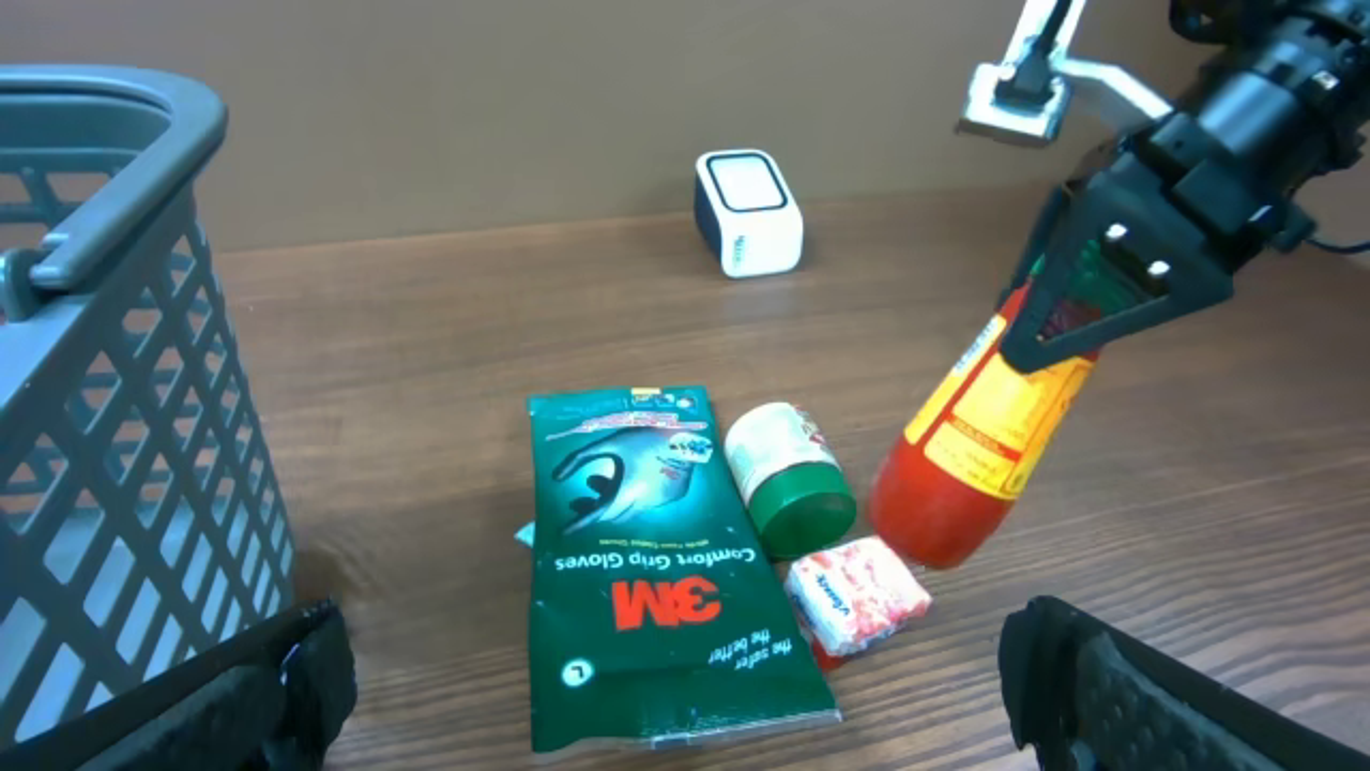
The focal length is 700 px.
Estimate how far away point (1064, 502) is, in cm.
50.4
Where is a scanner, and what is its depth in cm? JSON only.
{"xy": [750, 213], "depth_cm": 68.8}
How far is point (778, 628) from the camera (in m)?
0.358
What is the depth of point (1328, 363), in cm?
65.7
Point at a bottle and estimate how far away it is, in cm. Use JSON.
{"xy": [983, 437], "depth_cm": 30.6}
